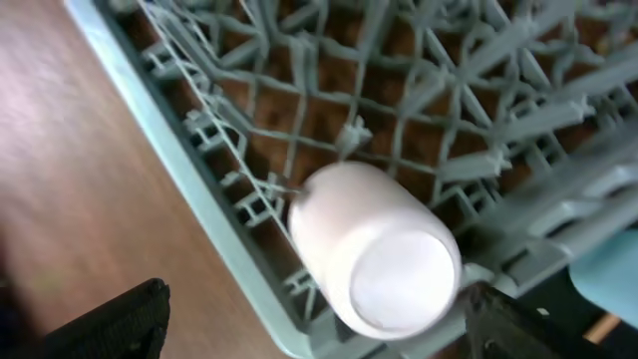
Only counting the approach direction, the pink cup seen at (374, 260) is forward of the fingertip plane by 4 centimeters.
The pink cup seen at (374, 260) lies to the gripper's right.
